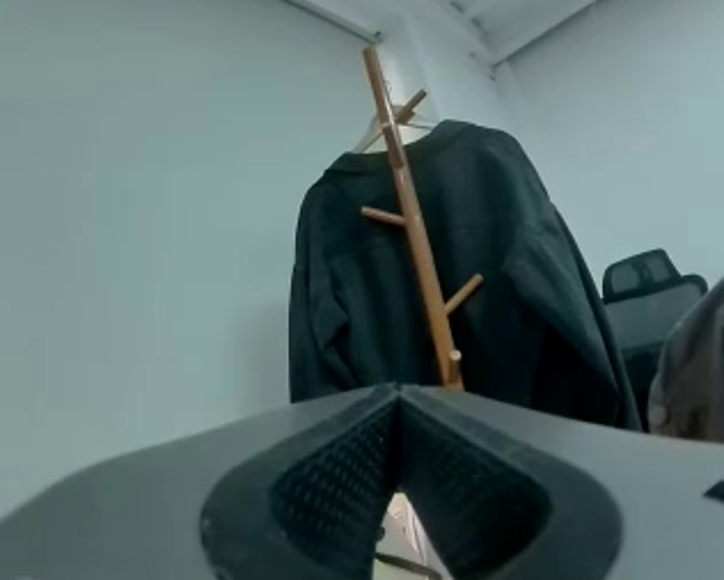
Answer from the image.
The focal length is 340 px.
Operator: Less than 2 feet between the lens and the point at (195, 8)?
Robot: no
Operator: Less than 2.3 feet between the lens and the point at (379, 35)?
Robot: no
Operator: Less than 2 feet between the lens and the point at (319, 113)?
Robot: no
